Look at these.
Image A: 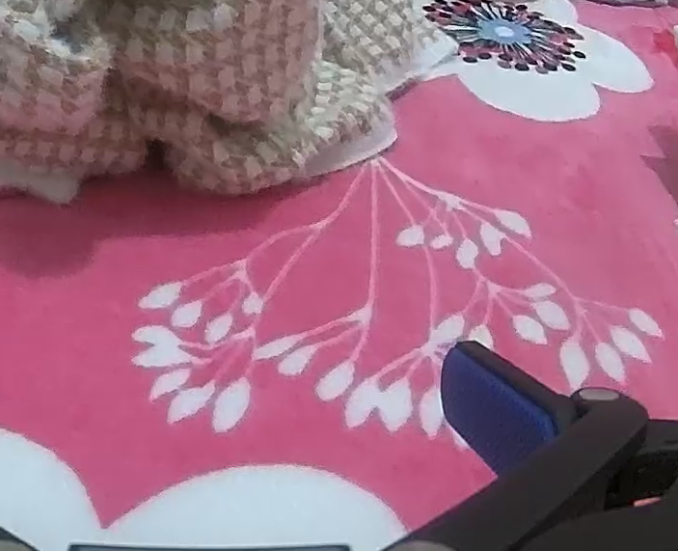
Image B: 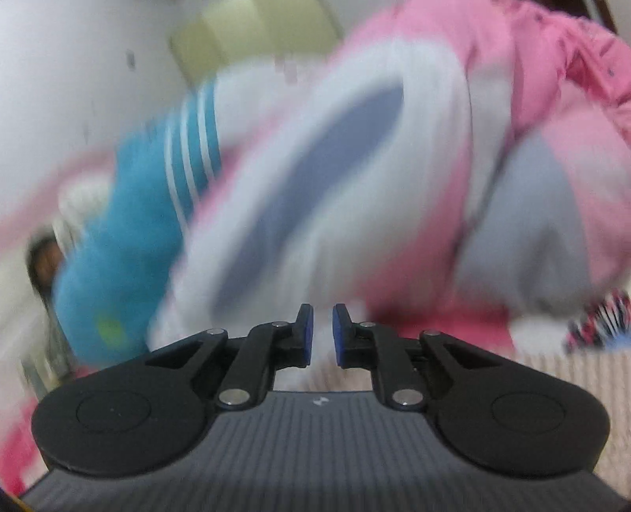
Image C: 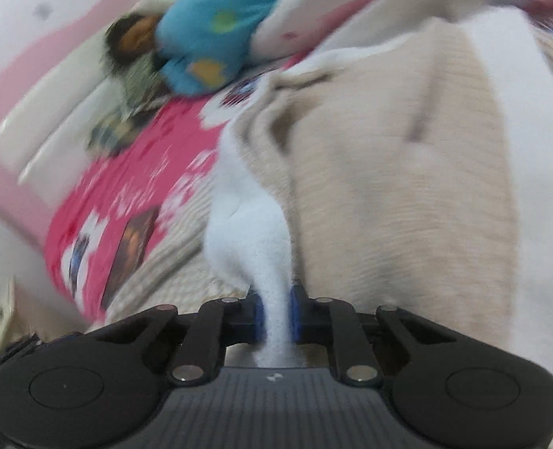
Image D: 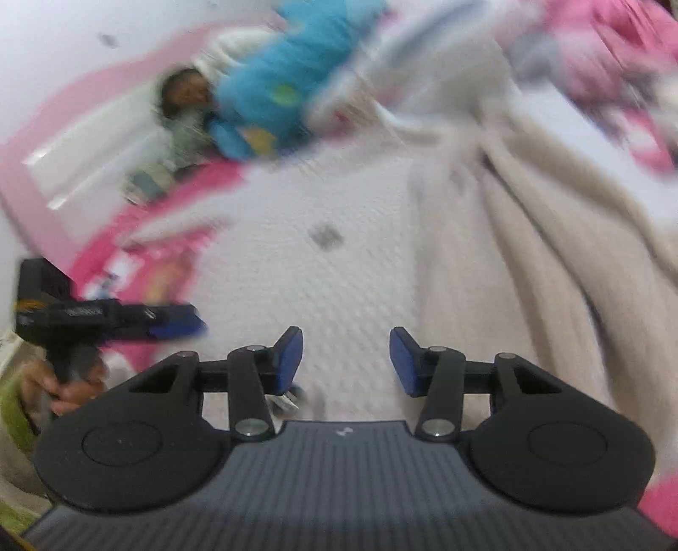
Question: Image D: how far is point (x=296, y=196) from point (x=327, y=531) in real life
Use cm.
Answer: 37.6

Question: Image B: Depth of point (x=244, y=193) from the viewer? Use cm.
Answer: 25.8

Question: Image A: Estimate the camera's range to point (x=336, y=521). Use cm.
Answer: 19.5

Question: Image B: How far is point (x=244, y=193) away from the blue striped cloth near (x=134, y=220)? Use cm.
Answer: 20.4

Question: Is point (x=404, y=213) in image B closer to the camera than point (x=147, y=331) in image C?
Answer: Nope.

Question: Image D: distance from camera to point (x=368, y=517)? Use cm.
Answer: 3.8

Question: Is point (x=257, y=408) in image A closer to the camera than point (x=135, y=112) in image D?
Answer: Yep.

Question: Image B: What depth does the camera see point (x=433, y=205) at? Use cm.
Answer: 24.5

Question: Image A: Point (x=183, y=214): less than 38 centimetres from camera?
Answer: Yep.

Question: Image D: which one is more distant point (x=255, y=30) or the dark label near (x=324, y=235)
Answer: point (x=255, y=30)

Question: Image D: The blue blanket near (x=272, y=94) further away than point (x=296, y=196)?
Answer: Yep.

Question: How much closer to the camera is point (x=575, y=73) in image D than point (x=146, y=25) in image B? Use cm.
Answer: 122.4

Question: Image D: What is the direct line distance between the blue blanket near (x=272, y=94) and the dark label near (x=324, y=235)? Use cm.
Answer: 45.7

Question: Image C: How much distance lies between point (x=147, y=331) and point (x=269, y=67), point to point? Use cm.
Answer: 53.2

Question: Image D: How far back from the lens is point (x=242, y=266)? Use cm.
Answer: 29.9

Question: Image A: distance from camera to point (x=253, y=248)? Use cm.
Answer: 27.2

